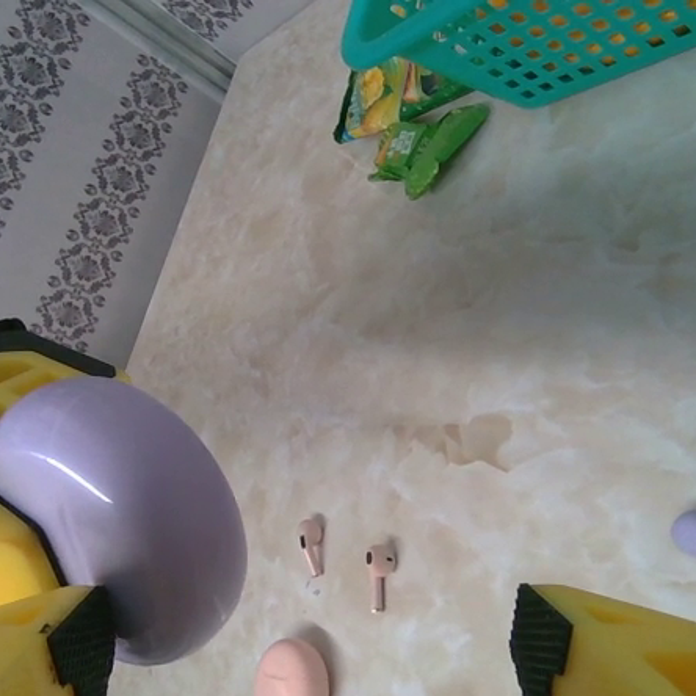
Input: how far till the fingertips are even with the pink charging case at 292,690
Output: 5.6 inches
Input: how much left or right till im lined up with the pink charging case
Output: left by 0.4 inches
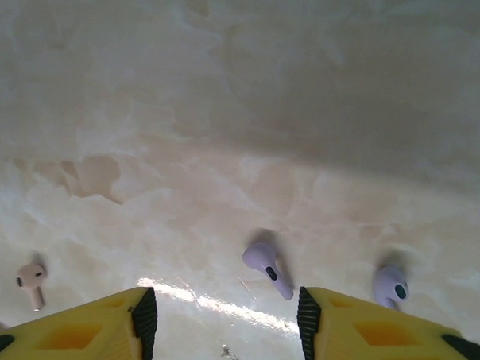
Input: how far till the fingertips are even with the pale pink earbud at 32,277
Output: 3.1 inches
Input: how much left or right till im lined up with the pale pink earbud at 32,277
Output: left by 4.7 inches
